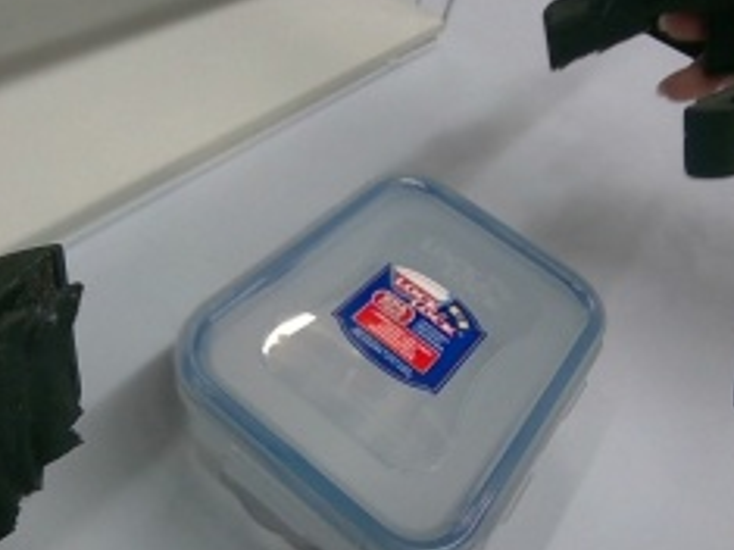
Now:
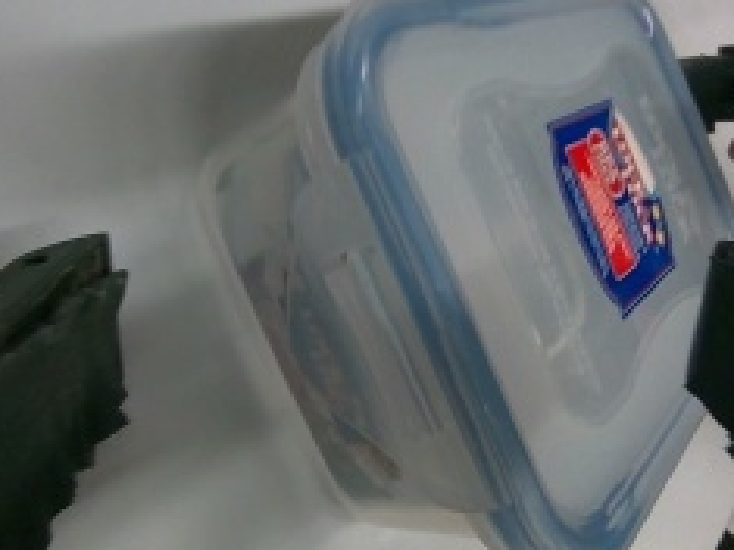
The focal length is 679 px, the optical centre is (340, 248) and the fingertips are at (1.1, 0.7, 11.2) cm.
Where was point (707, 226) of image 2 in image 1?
[524, 288]
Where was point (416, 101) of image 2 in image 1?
[236, 357]
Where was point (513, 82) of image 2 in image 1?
[302, 304]
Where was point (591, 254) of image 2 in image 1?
[392, 369]
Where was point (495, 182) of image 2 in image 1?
[299, 369]
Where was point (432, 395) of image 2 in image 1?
[287, 494]
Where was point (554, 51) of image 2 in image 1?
[332, 265]
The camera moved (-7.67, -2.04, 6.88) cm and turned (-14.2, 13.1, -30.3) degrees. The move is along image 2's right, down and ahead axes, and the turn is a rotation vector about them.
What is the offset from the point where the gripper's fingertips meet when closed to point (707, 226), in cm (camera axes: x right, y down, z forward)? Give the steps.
Same point in image 1: (524, 288)
Lens distortion: small
Corrected for the turn = (524, 288) rotated by (14.2, -13.1, 30.3) degrees = (370, 173)
Disparity in x = 370 - 707 = -337 px
Pixels from centre = 370 - 340 = 30 px
Depth = (focal length * move right - pixels from centre * move ahead) / disparity = (679 * (-7.67) - 30 * 6.88) / (-337) = (-5207.93 - 206.4) / (-337) = -5414.33 / (-337) = 16.1 cm
Right of the camera = (x - centre x) * depth / focal length = (707 - 340) * 16.1 / 679 = 8.7 cm
Down from the camera = (y - centre y) * depth / focal length = (226 - 248) * 16.1 / 679 = -0.5 cm
From the fingertips = (right, down, depth) - fingertips = (8.7, -0.5, 16.1) - (1.1, 0.7, 11.2) = (7.6, -1.2, 4.9) cm
Between the fingers? no
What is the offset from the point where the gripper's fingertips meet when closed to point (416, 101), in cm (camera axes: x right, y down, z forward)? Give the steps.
Same point in image 1: (236, 357)
Lens distortion: small
Corrected for the turn = (236, 357) rotated by (14.2, -13.1, 30.3) degrees = (75, 82)
Disparity in x = 75 - 416 = -341 px
Pixels from centre = 75 - 340 = -265 px
Depth = (focal length * move right - pixels from centre * move ahead) / disparity = (679 * (-7.67) - (-265) * 6.88) / (-341) = (-5207.93 - (-1823.2)) / (-341) = -3384.73 / (-341) = 9.9 cm
Right of the camera = (x - centre x) * depth / focal length = (416 - 340) * 9.9 / 679 = 1.1 cm
Down from the camera = (y - centre y) * depth / focal length = (101 - 248) * 9.9 / 679 = -2.1 cm
From the fingertips = (right, down, depth) - fingertips = (1.1, -2.1, 9.9) - (1.1, 0.7, 11.2) = (0.0, -2.8, -1.3) cm
Between the fingers? no
